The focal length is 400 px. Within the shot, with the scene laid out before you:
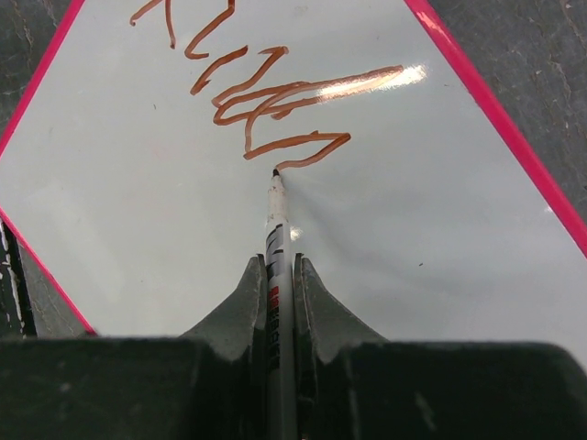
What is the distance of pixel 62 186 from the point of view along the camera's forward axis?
0.251 meters

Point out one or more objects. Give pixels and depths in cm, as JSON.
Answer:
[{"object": "white marker", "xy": [276, 238], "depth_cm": 14.9}]

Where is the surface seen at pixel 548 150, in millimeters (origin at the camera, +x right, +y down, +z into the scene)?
(249, -68, 388)

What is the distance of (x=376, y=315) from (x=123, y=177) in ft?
0.523

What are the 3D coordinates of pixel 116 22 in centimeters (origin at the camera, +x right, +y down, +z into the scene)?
(-8.8, -9.8, 19.5)

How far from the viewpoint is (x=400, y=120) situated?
0.519 feet

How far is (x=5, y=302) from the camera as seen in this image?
0.311 metres

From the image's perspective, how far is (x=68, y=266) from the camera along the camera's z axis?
277 millimetres

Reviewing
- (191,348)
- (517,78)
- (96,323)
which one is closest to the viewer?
(191,348)

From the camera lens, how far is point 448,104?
0.491 ft

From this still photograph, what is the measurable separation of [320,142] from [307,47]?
3.9cm

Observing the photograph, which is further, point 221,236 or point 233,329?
point 221,236

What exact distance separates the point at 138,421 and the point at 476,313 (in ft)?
0.553

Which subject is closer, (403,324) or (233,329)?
(233,329)

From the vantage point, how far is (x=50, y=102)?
9.04 inches

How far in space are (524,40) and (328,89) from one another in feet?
1.099

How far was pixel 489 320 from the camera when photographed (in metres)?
0.169

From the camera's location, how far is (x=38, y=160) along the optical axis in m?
0.251
